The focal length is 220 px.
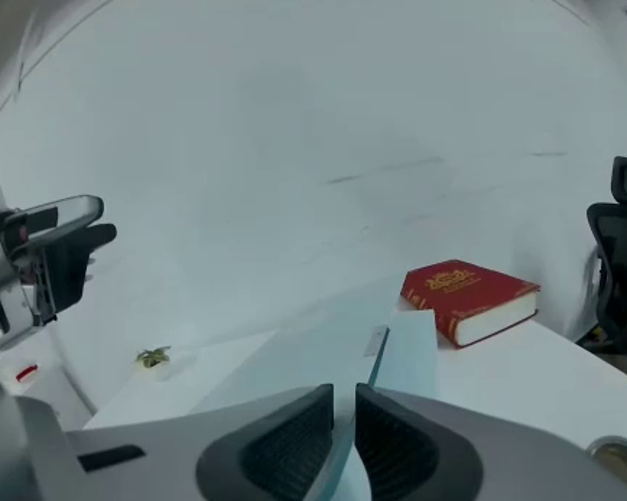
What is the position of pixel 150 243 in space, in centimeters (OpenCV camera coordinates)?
(-43.9, -2.8, 53.6)

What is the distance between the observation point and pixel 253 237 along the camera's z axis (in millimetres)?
535

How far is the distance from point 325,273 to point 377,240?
0.514 ft

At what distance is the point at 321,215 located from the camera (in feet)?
1.738

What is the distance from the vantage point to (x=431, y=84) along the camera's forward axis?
489 mm

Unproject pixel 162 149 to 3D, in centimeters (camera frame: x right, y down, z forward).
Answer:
(-39.9, -26.9, 51.1)

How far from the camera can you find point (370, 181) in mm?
521

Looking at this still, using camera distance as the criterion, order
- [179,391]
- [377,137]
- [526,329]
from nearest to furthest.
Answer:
[526,329]
[179,391]
[377,137]

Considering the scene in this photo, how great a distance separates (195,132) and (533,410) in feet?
2.603

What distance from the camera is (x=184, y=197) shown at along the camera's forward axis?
52.5cm

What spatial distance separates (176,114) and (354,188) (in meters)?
0.508

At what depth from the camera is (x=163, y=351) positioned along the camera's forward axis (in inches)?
16.69

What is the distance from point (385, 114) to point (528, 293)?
1.692 feet

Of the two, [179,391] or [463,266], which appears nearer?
[179,391]

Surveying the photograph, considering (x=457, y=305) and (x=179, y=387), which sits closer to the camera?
(x=457, y=305)

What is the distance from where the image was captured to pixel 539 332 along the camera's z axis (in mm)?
194

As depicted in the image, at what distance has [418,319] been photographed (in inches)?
10.47

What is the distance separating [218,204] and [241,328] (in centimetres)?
32.3

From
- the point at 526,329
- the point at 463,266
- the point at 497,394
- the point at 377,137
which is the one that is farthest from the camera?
the point at 377,137

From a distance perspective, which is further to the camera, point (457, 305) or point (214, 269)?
point (214, 269)

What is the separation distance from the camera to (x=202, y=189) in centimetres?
52.4

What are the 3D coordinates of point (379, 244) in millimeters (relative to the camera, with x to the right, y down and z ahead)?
(165, -16, 535)

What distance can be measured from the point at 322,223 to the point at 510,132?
2.230 ft
